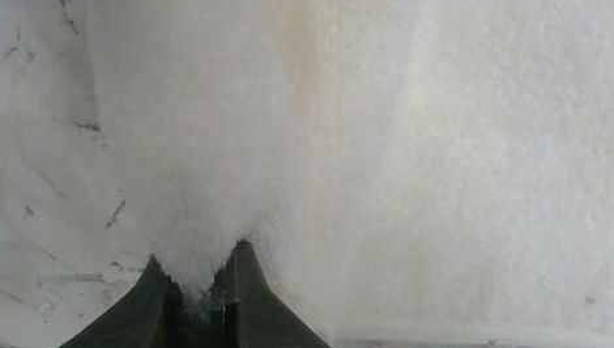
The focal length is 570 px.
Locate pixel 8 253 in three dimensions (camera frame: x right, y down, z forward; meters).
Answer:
(-0.102, 0.027, 0.181)

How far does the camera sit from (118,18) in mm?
170

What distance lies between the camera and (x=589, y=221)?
170 mm

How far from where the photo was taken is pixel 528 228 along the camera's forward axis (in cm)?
17.1

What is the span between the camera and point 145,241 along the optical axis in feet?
0.596

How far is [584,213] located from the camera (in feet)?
0.558

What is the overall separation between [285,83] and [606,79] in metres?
0.087

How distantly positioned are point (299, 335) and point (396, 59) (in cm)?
10.1

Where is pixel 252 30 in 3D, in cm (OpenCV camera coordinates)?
(-1.6, -4.2, 16.6)

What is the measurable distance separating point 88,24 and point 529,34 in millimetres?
131

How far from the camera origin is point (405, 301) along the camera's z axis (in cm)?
17.6

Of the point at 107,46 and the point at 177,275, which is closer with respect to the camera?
the point at 177,275

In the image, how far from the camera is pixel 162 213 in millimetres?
174

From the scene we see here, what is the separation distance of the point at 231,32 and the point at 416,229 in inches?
3.11

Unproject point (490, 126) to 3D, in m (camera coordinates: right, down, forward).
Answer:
(0.050, -0.013, 0.166)

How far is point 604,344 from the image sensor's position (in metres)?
0.182

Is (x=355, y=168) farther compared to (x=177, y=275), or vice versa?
(x=355, y=168)

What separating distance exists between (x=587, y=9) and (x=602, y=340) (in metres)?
0.097

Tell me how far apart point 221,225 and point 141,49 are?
6.0 centimetres

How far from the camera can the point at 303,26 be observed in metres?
0.164
